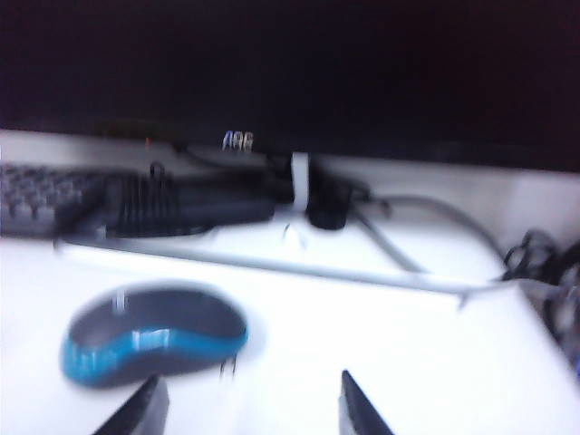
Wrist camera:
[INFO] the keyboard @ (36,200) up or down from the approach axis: down
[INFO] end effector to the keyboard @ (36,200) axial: 9.3 inches
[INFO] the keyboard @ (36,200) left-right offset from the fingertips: 8.4 inches left
